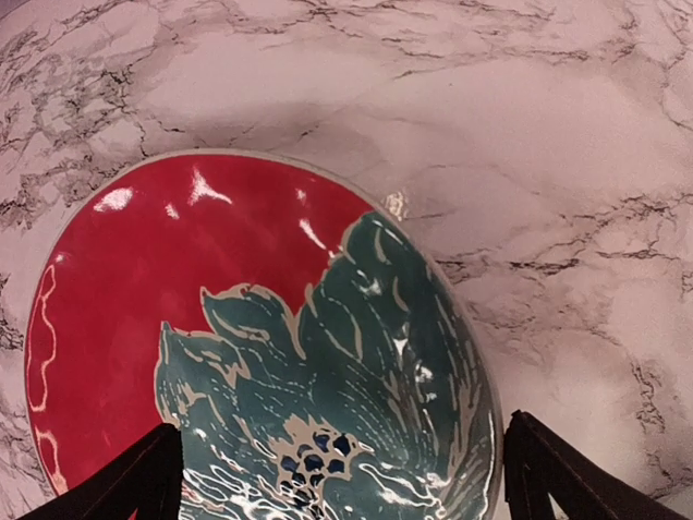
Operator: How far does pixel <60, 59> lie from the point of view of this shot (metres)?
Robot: ~0.200 m
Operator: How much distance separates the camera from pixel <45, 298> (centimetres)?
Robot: ~13.3 cm
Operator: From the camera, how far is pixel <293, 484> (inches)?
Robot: ~4.7 in
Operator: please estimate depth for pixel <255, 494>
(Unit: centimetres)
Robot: ~12.3 cm
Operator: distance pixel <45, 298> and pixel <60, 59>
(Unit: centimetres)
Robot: ~20.0 cm
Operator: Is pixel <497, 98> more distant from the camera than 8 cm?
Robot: yes
